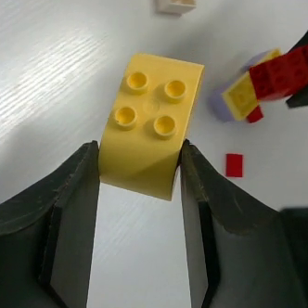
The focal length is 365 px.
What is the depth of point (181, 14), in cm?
37.1
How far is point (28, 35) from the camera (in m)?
0.288
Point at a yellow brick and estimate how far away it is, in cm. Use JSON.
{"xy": [151, 120], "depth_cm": 14.0}
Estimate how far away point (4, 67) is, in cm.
27.5
